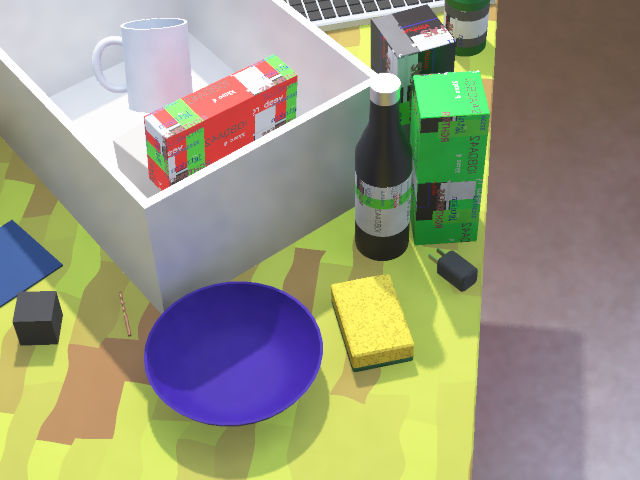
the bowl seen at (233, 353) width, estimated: 0.2 m.
